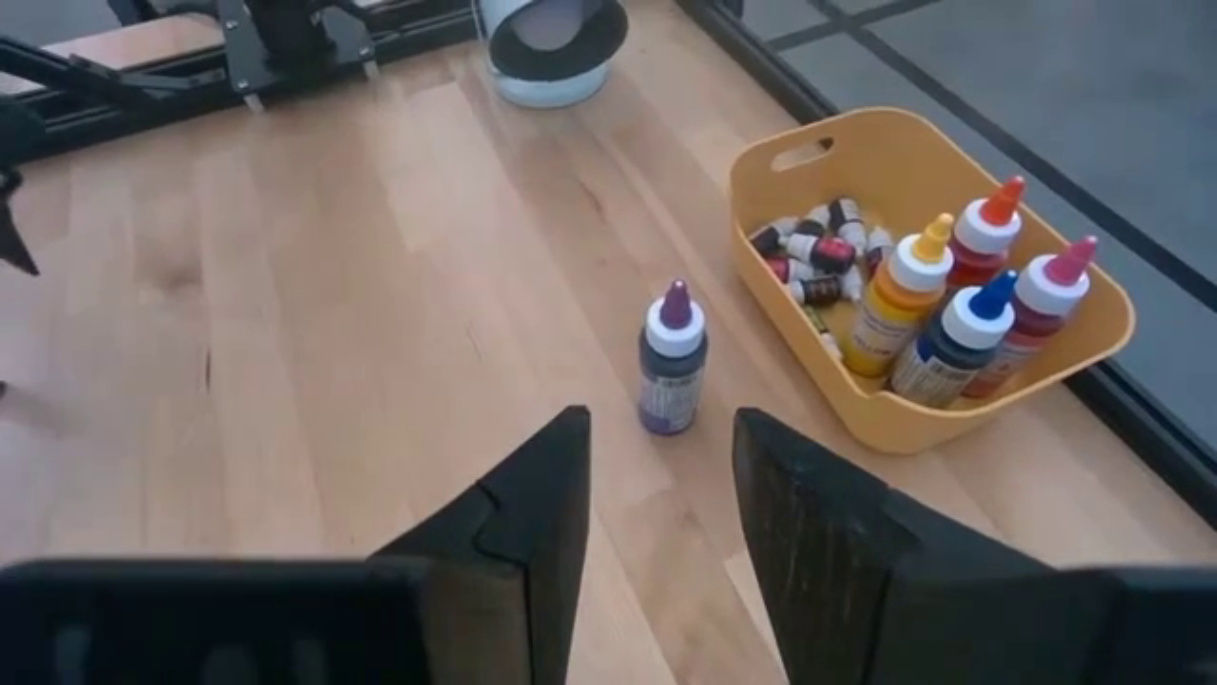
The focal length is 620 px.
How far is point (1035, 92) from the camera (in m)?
1.926
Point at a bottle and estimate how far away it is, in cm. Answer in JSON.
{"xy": [670, 358], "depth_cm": 30.0}
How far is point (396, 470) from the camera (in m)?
0.358
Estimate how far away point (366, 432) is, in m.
0.372
